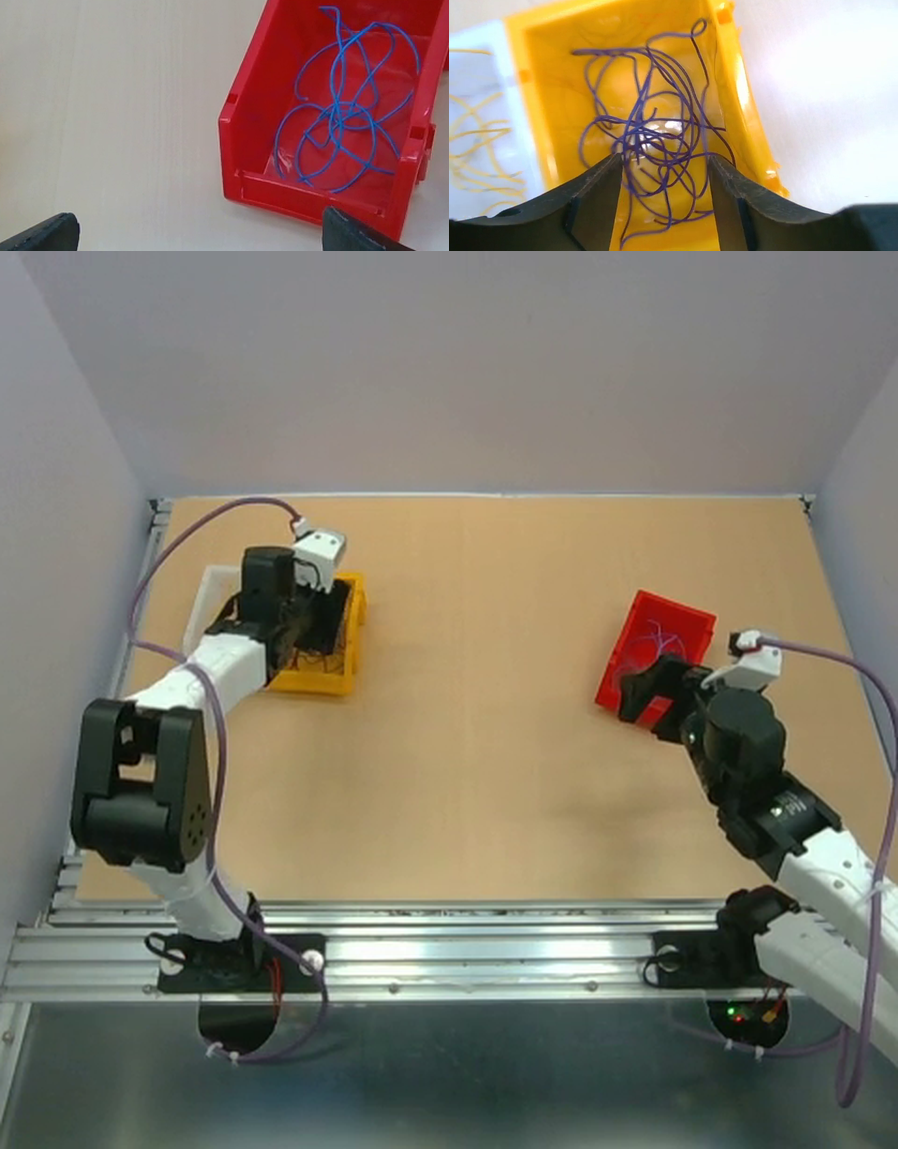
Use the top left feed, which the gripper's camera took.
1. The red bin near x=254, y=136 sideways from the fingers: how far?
4 cm to the right
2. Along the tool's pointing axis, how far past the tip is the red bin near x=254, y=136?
about 13 cm
